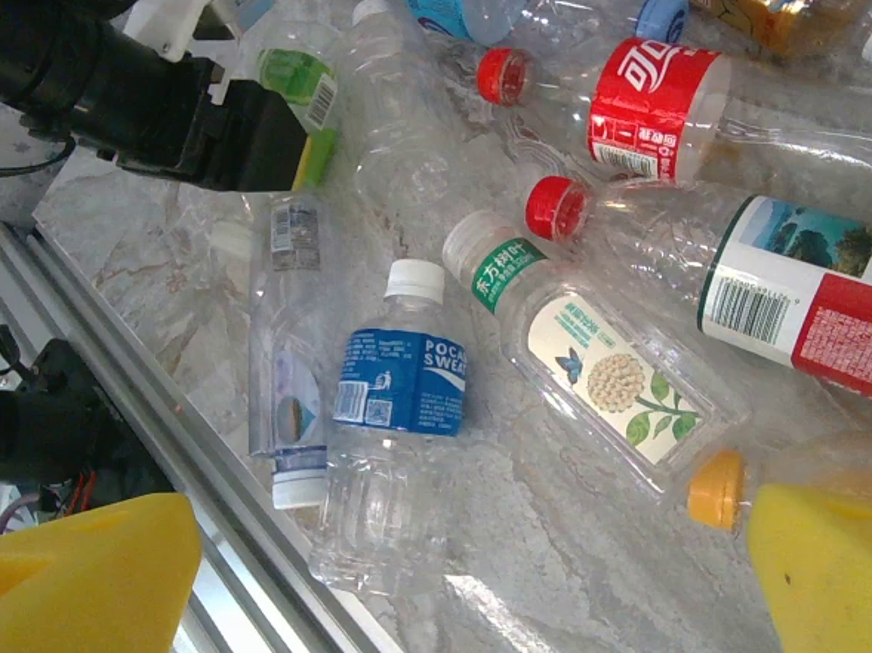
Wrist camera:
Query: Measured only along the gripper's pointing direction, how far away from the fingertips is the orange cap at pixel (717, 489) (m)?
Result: about 0.095 m
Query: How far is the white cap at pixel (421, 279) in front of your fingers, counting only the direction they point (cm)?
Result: about 20.8 cm
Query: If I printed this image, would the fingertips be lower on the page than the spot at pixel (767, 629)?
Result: no
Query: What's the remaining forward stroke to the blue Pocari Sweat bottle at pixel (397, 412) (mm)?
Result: about 150 mm
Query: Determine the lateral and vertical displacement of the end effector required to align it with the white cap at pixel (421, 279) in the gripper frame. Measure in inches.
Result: left by 0.9 in / down by 1.9 in
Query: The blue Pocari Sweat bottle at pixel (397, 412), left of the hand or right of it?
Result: left
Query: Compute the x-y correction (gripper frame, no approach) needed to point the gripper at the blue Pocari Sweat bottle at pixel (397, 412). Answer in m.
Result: left by 0.033 m / down by 0.090 m
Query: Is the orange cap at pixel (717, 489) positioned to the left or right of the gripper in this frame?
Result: right
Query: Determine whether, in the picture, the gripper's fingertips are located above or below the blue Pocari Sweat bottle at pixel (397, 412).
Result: below
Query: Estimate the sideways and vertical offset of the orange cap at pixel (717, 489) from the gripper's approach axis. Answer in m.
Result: right by 0.093 m / down by 0.085 m
